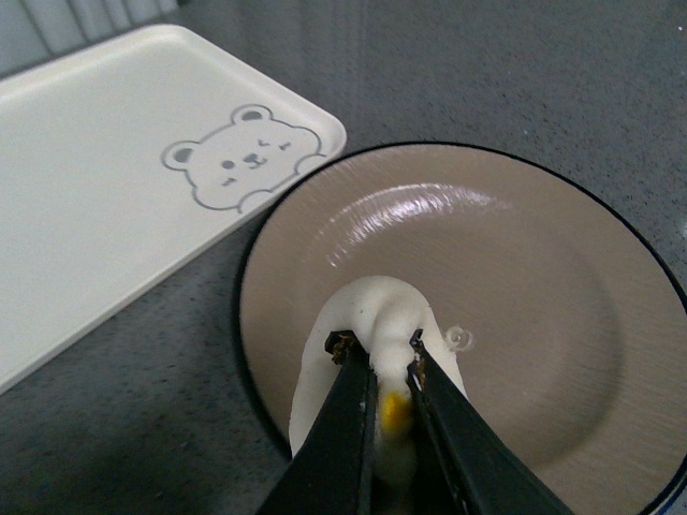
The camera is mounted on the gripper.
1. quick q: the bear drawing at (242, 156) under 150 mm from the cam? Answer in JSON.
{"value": false}
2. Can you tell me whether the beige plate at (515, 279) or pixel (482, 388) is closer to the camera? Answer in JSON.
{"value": "pixel (482, 388)"}
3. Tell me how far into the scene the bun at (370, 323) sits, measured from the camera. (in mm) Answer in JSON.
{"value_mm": 90}
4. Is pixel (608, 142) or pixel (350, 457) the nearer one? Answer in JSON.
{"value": "pixel (350, 457)"}
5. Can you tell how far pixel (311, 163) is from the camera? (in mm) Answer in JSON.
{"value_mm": 326}
